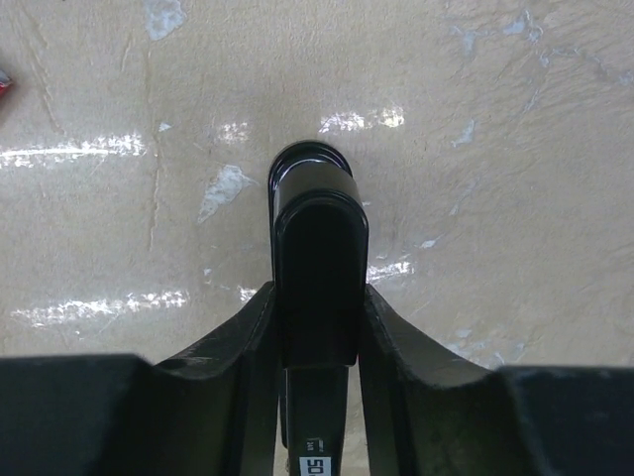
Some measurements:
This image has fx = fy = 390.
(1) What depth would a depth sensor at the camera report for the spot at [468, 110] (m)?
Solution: 0.170 m.
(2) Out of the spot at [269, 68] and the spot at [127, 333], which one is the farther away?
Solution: The spot at [127, 333].
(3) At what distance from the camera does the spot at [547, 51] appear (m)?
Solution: 0.167 m.
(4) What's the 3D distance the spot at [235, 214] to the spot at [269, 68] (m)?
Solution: 0.062 m.
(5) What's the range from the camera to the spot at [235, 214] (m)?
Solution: 0.172 m.
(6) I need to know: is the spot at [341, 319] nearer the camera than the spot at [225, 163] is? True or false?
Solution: True.
